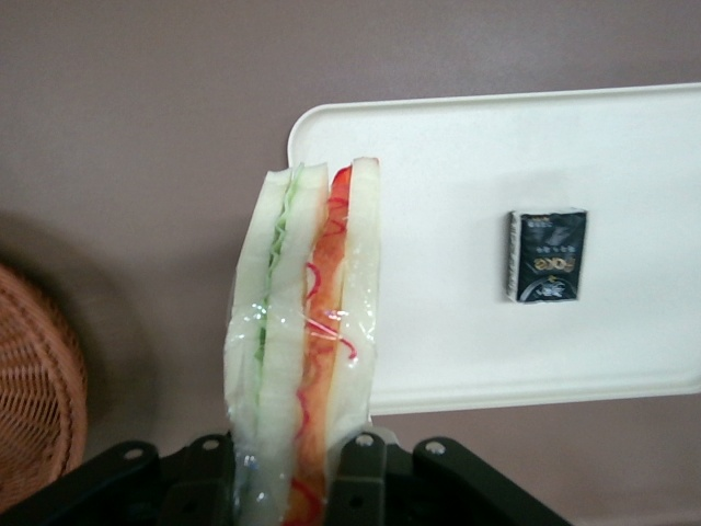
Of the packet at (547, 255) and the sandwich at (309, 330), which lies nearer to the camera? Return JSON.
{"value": "sandwich"}

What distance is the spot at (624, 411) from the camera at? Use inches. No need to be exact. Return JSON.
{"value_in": 16}

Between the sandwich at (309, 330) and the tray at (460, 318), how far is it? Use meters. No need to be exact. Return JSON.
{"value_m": 0.28}

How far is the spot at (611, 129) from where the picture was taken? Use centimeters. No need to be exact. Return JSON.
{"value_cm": 34}

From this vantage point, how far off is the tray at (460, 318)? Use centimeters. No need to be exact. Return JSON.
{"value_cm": 38}

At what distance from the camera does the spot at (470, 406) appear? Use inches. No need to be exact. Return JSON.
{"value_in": 16}

